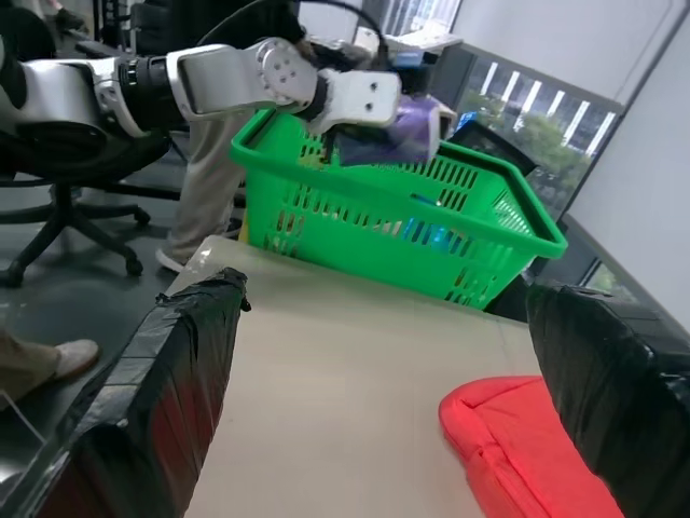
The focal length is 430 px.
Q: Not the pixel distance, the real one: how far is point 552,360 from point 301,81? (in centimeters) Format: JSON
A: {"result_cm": 32.8}
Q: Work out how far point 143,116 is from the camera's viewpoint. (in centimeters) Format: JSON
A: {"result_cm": 33.6}
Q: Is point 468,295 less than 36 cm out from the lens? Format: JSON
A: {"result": false}
